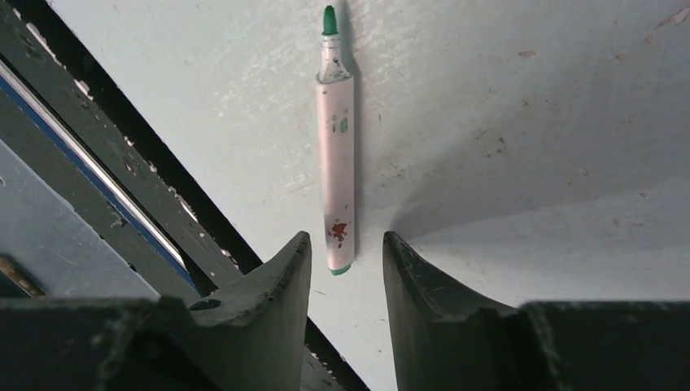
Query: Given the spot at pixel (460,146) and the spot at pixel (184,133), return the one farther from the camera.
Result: The spot at pixel (184,133).
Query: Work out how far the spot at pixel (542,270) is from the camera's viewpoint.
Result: 13.0 centimetres.
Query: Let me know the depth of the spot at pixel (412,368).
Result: 8.1 centimetres.
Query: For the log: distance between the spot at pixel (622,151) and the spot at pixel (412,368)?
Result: 8.2 centimetres.
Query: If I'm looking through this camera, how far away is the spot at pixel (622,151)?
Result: 9.6 centimetres.
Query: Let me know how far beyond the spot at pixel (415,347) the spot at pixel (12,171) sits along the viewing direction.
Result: 18.4 centimetres.
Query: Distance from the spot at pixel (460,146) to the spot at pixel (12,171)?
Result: 32.4 centimetres.
